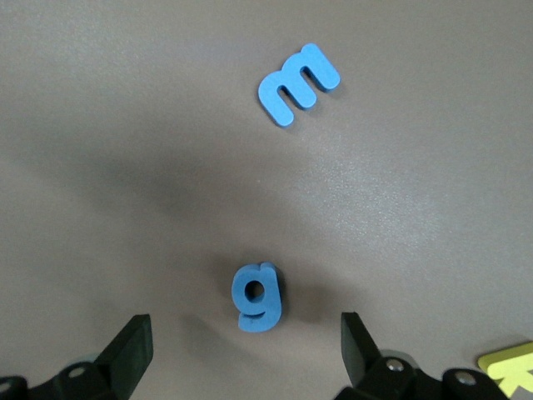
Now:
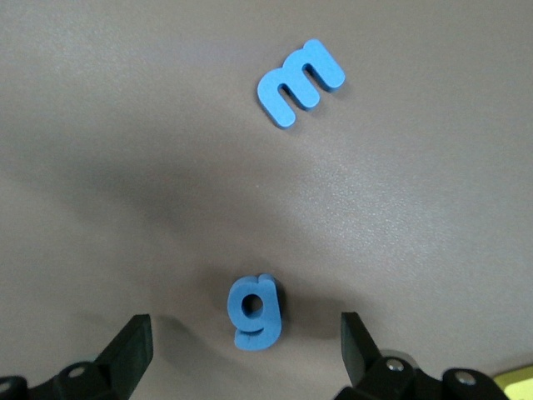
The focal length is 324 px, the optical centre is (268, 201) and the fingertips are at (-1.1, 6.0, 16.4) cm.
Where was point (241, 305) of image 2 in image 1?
[244, 291]
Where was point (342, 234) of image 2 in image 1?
[338, 225]
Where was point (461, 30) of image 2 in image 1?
[451, 32]
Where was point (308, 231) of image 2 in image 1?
[306, 222]
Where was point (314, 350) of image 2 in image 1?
[312, 332]
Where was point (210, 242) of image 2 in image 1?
[215, 233]
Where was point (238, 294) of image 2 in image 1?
[241, 281]
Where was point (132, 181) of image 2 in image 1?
[143, 176]
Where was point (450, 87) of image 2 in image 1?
[440, 86]
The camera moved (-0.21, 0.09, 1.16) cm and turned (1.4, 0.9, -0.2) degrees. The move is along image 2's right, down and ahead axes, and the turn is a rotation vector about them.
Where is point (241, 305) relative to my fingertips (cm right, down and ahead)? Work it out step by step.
Match in image 1: (244, 291)
Lens distortion: small
Corrected for the turn = (244, 291) rotated by (-1.4, -0.9, 0.2) degrees = (238, 300)
Shift in y = 300 - 305 = -5 px, too small to triangulate
Depth: about 14.8 cm
Right of the camera = (x - centre x) * depth / focal length = (241 - 268) * 14.8 / 324 = -1.2 cm
Down from the camera = (y - centre y) * depth / focal length = (305 - 201) * 14.8 / 324 = 4.8 cm
From the fingertips = (right, down, depth) - fingertips = (-1.2, 4.8, 14.8) - (-1.1, 6.0, 16.4) = (-0.1, -1.2, -1.6) cm
Would the fingertips close on that exact spot? maybe
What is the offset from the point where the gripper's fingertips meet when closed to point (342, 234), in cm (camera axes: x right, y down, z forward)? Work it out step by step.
Match in image 1: (338, 225)
Lens distortion: small
Corrected for the turn = (338, 225) rotated by (-1.4, -0.9, 0.2) degrees = (333, 233)
Shift in x = 333 - 342 = -9 px, too small to triangulate
Depth: about 15.2 cm
Right of the camera = (x - centre x) * depth / focal length = (342 - 268) * 15.2 / 324 = 3.5 cm
Down from the camera = (y - centre y) * depth / focal length = (234 - 201) * 15.2 / 324 = 1.5 cm
From the fingertips = (right, down, depth) - fingertips = (3.5, 1.5, 15.2) - (-1.1, 6.0, 16.4) = (4.6, -4.5, -1.2) cm
Would the fingertips close on that exact spot? no
